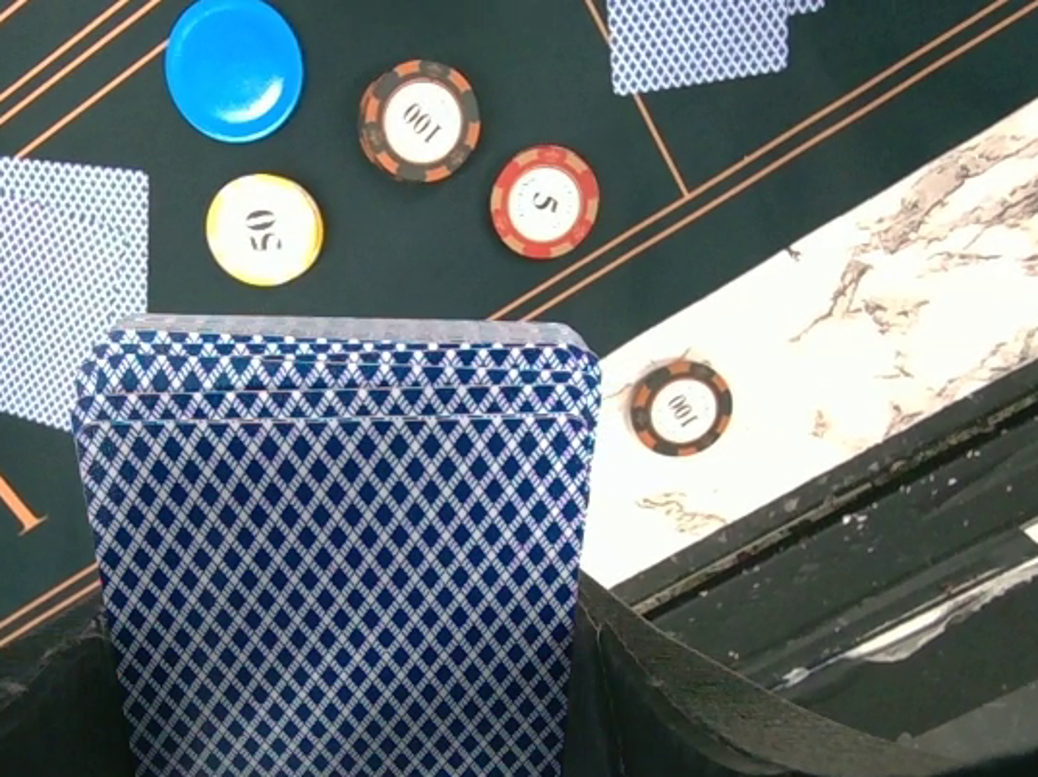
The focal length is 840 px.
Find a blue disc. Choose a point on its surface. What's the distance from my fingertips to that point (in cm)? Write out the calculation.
Where the fingertips would meet: pixel (357, 579), depth ≈ 14.9 cm
Blue disc: pixel (234, 43), depth ≈ 30.0 cm
Ahead = object depth - fingertip depth = 30.0 - 14.9 = 15.1 cm
Right of the fingertips ≈ -5.2 cm
Down from the fingertips ≈ -17.4 cm
Distance = sqrt(ahead^2 + right^2 + down^2) = sqrt(15.1^2 + (-5.2)^2 + (-17.4)^2) = 23.6 cm
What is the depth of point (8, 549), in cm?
37.5
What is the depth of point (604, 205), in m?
0.321
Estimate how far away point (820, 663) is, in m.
0.388
